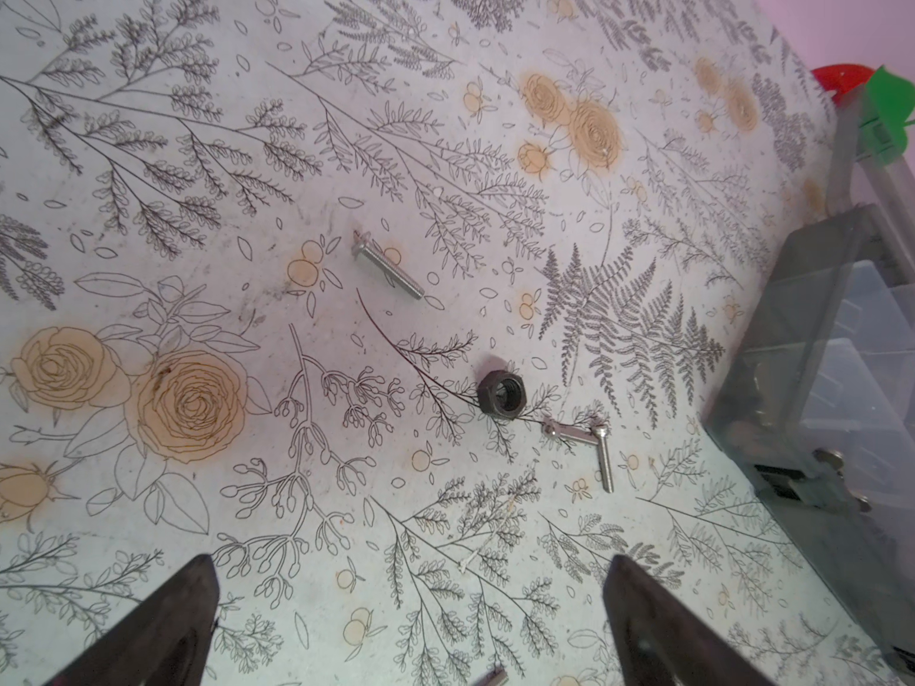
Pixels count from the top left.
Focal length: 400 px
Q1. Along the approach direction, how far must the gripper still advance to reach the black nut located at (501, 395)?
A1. 4.0 inches

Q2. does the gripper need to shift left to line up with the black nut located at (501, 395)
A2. no

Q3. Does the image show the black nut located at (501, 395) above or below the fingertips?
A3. above

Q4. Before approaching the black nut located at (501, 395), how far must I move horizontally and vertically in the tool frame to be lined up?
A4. 1.6 inches to the right, then 0.8 inches down

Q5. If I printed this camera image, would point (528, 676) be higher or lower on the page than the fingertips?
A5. lower

